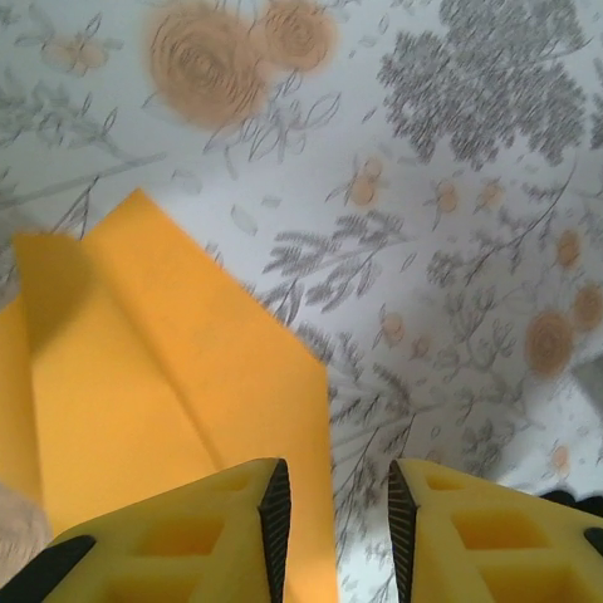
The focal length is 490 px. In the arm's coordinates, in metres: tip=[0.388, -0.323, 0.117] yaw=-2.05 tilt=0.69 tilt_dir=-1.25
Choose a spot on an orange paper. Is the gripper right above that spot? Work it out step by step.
Orange paper: pixel (167, 382)
Going straight down, the gripper lands at: (204, 403)
Error right in the picture ≈ -0.013 m
Error up in the picture ≈ 0.009 m
Picture right, in the arm's axes = (cos(yaw), sin(yaw)) = (cos(-2.05), sin(-2.05)) = (-0.461, -0.887)
Picture up, in the arm's axes = (-sin(yaw), cos(yaw)) = (0.887, -0.461)
Move = error right * picture right + error up * picture up = -0.013 * (-0.461, -0.887) + 0.009 * (0.887, -0.461) = (0.014, 0.007) m
New position = tip + move = (0.388, -0.323) + (0.014, 0.007) = (0.402, -0.316) m
Distance to move = sqrt(0.014^2 + 0.007^2) = 0.016 m
Lined up (within 0.02 m)? 0.016 < 0.02, so yes
